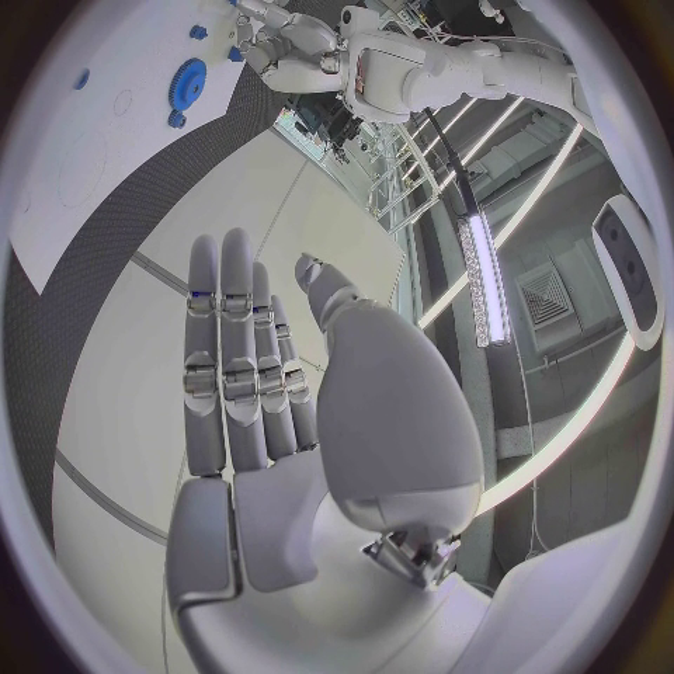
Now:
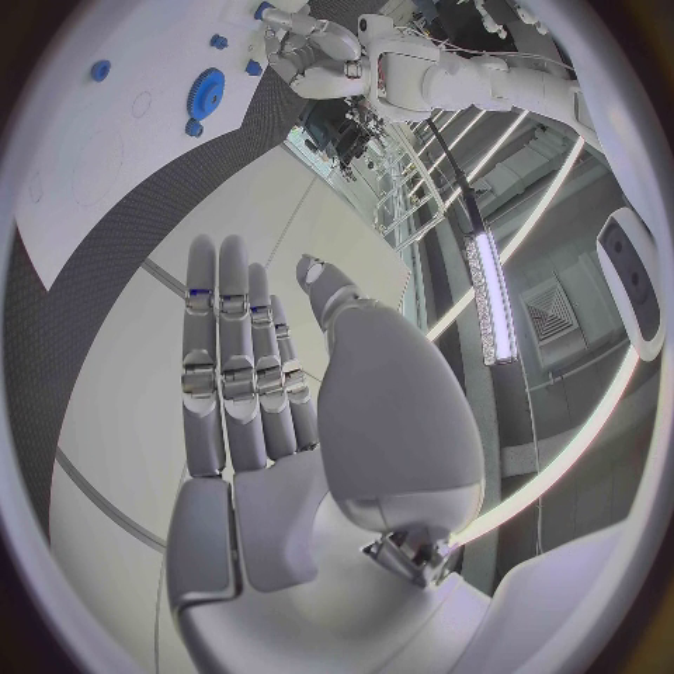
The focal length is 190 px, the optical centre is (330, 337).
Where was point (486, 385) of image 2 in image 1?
[481, 367]
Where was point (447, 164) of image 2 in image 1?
[441, 148]
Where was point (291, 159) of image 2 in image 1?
[281, 143]
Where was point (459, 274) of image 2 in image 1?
[454, 257]
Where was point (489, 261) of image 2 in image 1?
[483, 246]
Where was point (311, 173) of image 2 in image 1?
[302, 157]
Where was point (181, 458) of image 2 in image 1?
[181, 452]
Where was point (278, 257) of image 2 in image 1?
[270, 243]
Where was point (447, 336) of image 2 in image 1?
[442, 319]
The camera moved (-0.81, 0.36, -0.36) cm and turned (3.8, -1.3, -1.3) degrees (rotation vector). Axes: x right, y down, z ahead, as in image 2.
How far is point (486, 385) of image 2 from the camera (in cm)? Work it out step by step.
Match in image 1: (481, 367)
Lens distortion: too large to triangulate
Depth ≈ 176.6 cm
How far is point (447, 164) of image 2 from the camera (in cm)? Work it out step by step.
Match in image 1: (441, 148)
Lens distortion: too large to triangulate
Depth ≈ 304.6 cm
